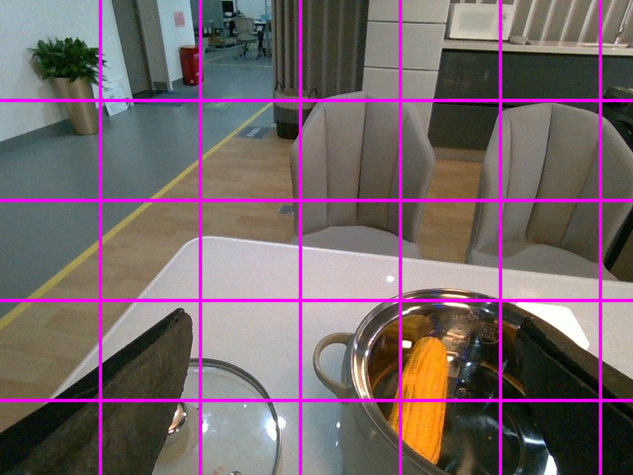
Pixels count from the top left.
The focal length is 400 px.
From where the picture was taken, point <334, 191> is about 144.9 cm away.
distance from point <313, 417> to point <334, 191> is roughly 104.7 cm
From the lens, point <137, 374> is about 7.5 cm away.
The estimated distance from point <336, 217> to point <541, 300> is 88.8 cm.
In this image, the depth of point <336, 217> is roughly 149.5 cm.
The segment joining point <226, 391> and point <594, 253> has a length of 132.4 cm.
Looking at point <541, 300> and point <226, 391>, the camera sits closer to point <226, 391>.
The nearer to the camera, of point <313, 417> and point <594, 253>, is point <313, 417>.
